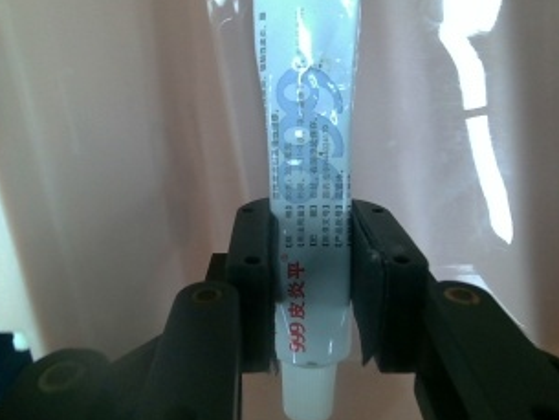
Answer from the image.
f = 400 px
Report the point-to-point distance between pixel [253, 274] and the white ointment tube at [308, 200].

25 millimetres

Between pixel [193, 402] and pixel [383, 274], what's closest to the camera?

Pixel [193, 402]

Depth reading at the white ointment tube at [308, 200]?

93 millimetres

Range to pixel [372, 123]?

170 millimetres

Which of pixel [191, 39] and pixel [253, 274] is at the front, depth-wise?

Pixel [253, 274]

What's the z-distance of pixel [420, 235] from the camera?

176 millimetres

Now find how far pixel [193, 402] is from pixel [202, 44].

162 millimetres

